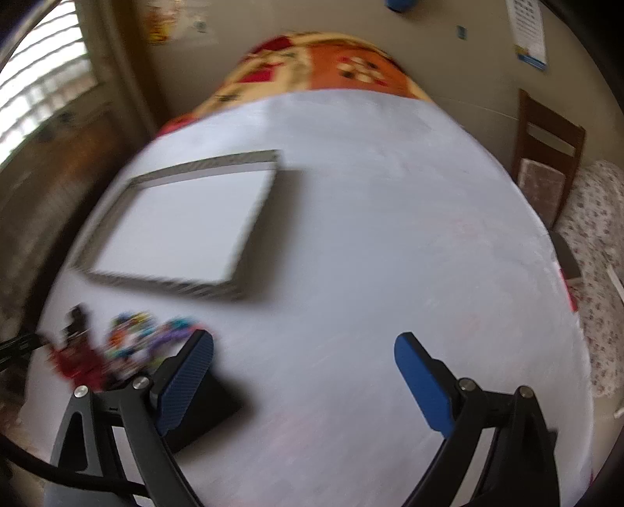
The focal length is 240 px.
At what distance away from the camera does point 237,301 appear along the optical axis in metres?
0.226

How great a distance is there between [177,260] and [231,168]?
0.583ft

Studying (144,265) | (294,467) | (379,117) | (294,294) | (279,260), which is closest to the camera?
(294,467)

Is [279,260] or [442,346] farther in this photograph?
[279,260]

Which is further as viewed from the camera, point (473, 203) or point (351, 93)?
point (351, 93)

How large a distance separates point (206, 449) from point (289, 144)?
0.426 metres

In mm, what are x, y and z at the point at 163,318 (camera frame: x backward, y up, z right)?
(-225, -56, -150)

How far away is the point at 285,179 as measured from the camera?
1.084 feet

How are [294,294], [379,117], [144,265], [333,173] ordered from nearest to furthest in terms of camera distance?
[294,294], [144,265], [333,173], [379,117]

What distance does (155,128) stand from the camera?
0.641 meters

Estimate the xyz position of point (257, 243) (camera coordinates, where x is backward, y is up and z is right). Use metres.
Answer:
(-0.266, 0.026, -0.050)

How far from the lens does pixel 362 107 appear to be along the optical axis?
0.360 meters

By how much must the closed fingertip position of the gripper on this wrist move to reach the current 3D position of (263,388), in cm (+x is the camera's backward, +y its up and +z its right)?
(-4.7, -6.3, -3.2)

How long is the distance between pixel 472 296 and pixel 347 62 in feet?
1.875

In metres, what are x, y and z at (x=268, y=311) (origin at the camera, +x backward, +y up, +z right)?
(-0.216, -0.041, -0.030)

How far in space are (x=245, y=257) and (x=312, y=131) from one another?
0.875 ft

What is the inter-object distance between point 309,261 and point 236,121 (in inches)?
13.76

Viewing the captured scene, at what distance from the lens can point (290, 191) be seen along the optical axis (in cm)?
31.1

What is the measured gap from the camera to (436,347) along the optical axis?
6.81 inches

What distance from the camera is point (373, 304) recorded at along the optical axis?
0.674ft

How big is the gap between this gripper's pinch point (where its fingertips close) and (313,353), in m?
0.070

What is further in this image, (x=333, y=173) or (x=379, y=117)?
(x=379, y=117)

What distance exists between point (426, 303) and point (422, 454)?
135mm

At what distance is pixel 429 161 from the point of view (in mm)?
318

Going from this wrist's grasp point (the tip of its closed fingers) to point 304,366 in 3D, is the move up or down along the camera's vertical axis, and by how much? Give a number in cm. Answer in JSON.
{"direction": "down", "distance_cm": 4.5}

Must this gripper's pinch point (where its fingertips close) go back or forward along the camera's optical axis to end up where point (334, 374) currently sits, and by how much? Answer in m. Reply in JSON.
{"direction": "forward", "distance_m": 0.047}

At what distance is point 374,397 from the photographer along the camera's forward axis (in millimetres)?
160
